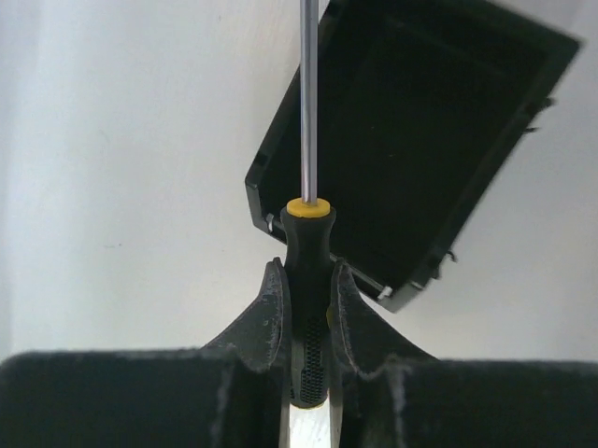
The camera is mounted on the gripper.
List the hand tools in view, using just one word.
Screwdriver

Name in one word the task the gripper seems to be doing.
Grasping

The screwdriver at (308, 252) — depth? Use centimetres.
12.3

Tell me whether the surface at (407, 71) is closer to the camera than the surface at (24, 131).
yes

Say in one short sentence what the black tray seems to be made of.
The black tray seems to be made of plastic.

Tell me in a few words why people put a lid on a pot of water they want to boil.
To heat it faster

